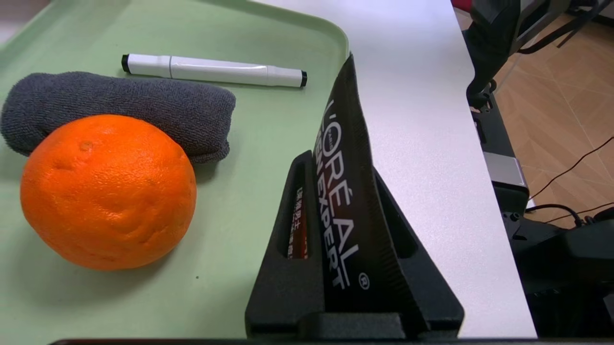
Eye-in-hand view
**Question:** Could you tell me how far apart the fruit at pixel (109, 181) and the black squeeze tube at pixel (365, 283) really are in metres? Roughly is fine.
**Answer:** 0.11

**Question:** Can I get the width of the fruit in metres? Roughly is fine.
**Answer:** 0.07

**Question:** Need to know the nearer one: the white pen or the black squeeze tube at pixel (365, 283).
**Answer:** black squeeze tube

